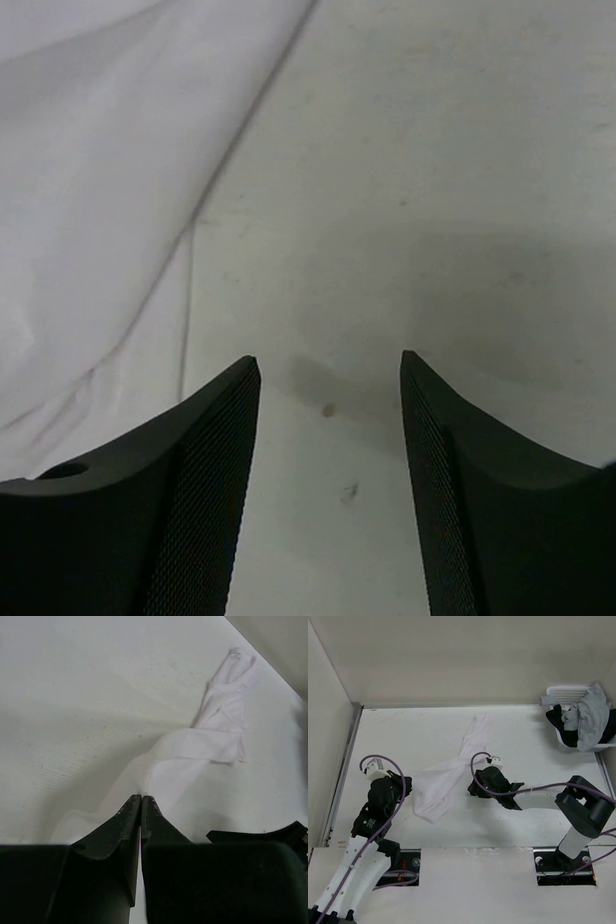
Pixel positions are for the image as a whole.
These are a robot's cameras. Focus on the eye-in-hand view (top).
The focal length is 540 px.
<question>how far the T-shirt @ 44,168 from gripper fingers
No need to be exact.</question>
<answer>16 cm</answer>
